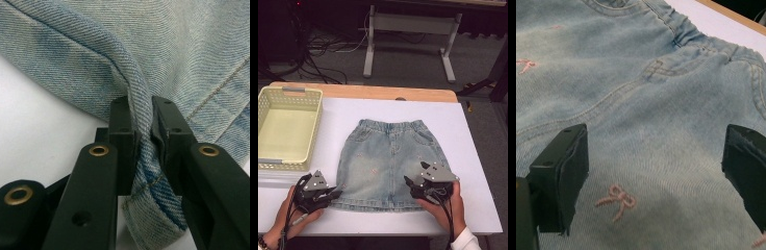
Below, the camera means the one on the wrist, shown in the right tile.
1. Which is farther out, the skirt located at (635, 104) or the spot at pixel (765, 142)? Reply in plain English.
Between the skirt located at (635, 104) and the spot at pixel (765, 142), the more distant from the lens is the skirt located at (635, 104).
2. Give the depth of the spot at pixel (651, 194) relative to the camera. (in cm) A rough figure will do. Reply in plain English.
From the lens, the spot at pixel (651, 194) is about 13 cm away.
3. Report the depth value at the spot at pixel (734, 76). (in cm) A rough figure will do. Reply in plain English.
The spot at pixel (734, 76) sits 21 cm from the camera.
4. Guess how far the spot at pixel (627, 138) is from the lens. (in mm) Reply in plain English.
The camera sees the spot at pixel (627, 138) at a depth of 153 mm.
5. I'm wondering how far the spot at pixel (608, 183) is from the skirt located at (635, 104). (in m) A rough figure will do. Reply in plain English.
The distance separating the skirt located at (635, 104) and the spot at pixel (608, 183) is roughly 0.06 m.
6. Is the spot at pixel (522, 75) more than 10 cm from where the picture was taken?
yes
